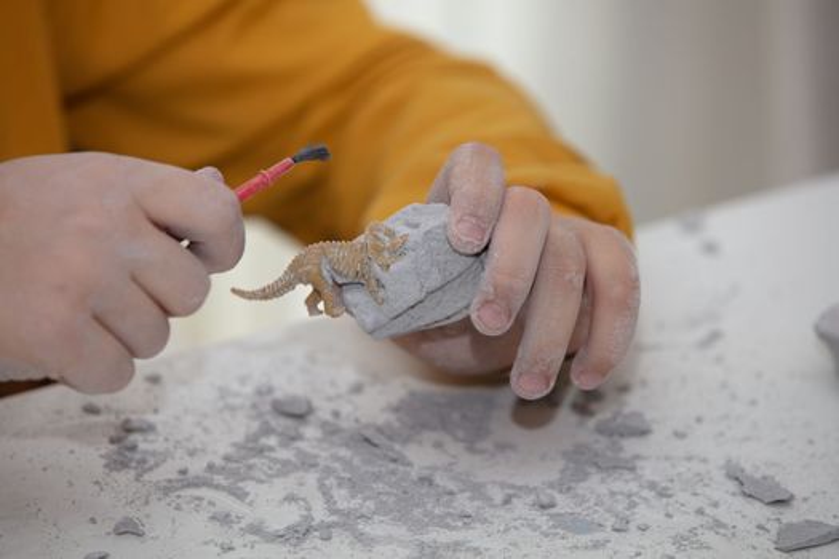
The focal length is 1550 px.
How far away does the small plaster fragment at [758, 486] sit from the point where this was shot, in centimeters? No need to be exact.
45 cm.
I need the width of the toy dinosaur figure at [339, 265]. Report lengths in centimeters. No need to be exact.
2 cm.
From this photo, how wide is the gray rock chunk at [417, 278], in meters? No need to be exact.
0.04 m.
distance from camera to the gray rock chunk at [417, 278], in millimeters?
449 mm.
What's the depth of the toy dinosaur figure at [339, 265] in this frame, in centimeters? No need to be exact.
45 cm.
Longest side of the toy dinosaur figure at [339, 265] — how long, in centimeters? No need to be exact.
5 cm.
